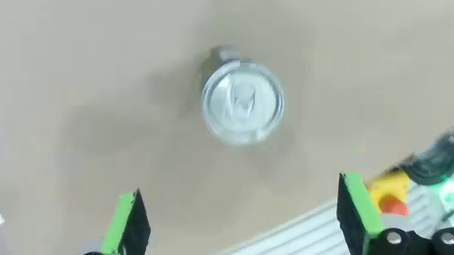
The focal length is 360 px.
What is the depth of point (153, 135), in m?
0.371
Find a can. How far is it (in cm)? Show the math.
Pixel: (242, 93)
Endpoints: (202, 96), (282, 96)
Size in the image = 282 - 202 = 80 px
Actual size ~ 5.2 cm
Depth = focal length * actual size / size in the image = 360 * 5.2 / 80 = 23.4 cm
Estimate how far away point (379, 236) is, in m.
0.095
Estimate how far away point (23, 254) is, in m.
0.386
